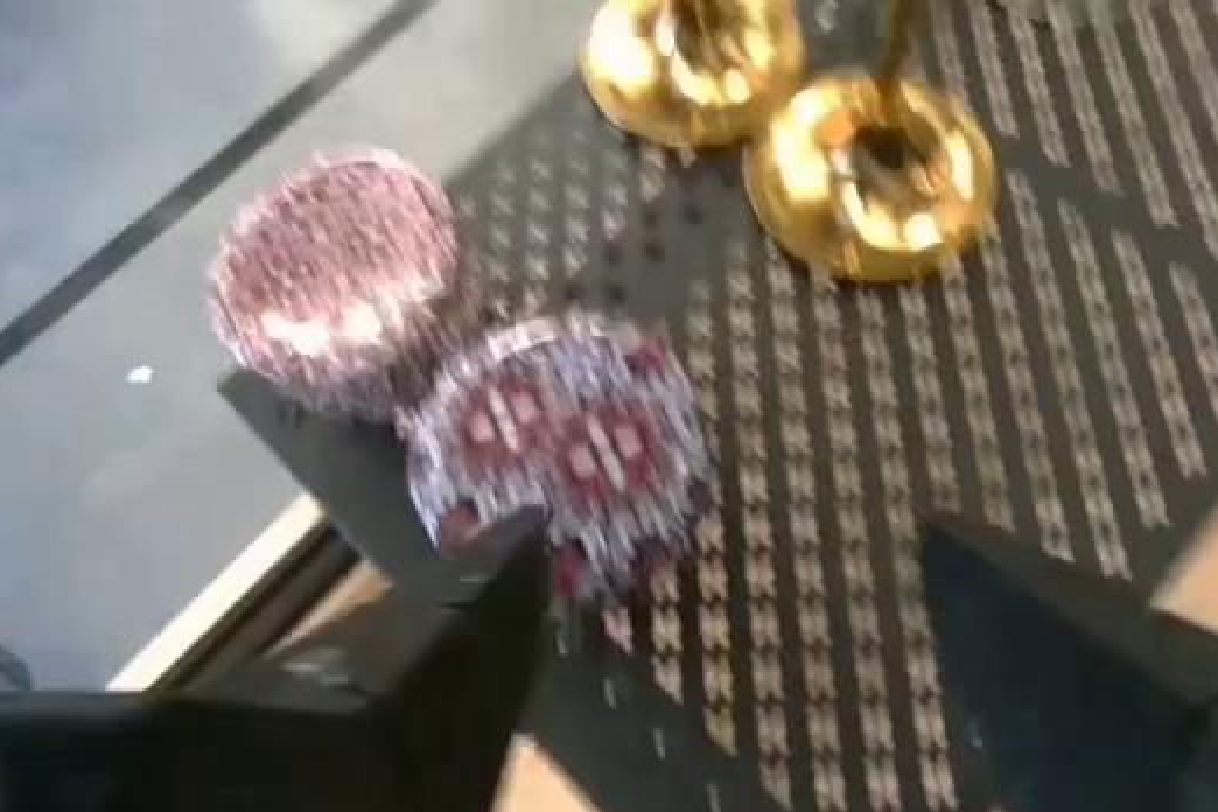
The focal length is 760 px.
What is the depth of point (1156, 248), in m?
0.198
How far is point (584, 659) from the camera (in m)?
0.176
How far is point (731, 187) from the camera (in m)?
0.218
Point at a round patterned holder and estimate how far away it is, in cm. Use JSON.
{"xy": [554, 428], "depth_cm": 15.1}
